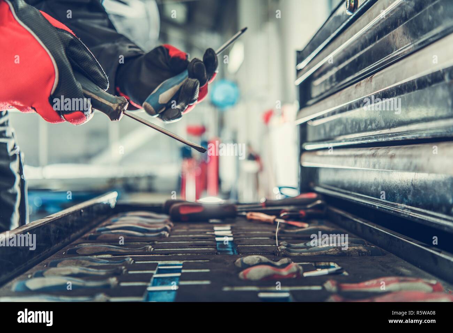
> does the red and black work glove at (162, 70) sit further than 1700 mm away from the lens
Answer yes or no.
No.
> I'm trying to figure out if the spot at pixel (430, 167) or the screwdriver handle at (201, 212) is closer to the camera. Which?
The spot at pixel (430, 167).
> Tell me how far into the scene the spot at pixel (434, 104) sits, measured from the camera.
602 mm.
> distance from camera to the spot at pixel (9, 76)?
613 mm.
